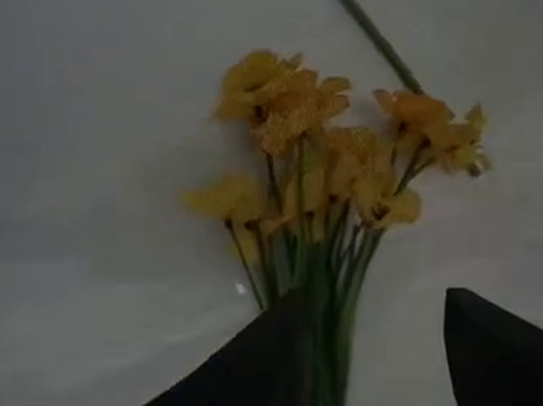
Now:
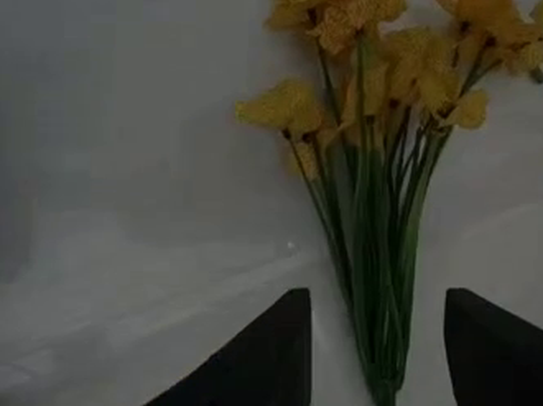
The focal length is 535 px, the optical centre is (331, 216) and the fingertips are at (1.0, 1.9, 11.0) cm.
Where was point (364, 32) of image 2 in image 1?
[306, 134]
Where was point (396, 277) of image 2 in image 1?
[331, 363]
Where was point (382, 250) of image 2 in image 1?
[318, 335]
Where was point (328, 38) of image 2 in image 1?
[270, 140]
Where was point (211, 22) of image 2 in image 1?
[160, 111]
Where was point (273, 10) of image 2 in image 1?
[220, 105]
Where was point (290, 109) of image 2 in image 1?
[232, 200]
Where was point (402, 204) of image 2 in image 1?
[338, 293]
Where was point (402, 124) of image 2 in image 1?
[341, 215]
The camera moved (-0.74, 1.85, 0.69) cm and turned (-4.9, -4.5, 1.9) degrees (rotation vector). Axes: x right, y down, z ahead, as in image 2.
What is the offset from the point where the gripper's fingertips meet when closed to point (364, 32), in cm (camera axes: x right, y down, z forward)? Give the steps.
In image 1: (306, 134)
Lens distortion: small
Without the rotation = (306, 134) rotated by (4.9, 4.5, -1.9) degrees = (344, 87)
Shift in y = 87 - 32 = 55 px
Pixels from centre = 87 - 216 = -129 px
Depth = (focal length × move down - pixels from centre × move ahead) / shift = (535 × 1.85 - (-129) × 0.69) / 55 = (989.75 - (-89.01)) / 55 = 1078.76 / 55 = 19.6 cm
Right of the camera = (x - centre x) × depth / focal length = (364 - 331) × 19.6 / 535 = 1.2 cm
Down from the camera = (y - centre y) × depth / focal length = (32 - 216) × 19.6 / 535 = -6.7 cm
From the fingertips = (right, down, depth) - fingertips = (1.2, -6.7, 19.6) - (1.0, 1.9, 11.0) = (0.2, -8.6, 8.6) cm
Between the fingers? no
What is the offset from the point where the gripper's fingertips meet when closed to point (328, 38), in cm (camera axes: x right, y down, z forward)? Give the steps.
In image 1: (270, 140)
Lens distortion: small
Without the rotation = (270, 140) rotated by (4.9, 4.5, -1.9) degrees = (308, 95)
Shift in y = 95 - 38 = 57 px
Pixels from centre = 95 - 216 = -121 px
Depth = (focal length × move down - pixels from centre × move ahead) / shift = (535 × 1.85 - (-121) × 0.69) / 57 = (989.75 - (-83.49)) / 57 = 1073.24 / 57 = 18.8 cm
Right of the camera = (x - centre x) × depth / focal length = (328 - 331) × 18.8 / 535 = -0.1 cm
Down from the camera = (y - centre y) × depth / focal length = (38 - 216) × 18.8 / 535 = -6.3 cm
From the fingertips = (right, down, depth) - fingertips = (-0.1, -6.3, 18.8) - (1.0, 1.9, 11.0) = (-1.1, -8.2, 7.8) cm
Between the fingers? no
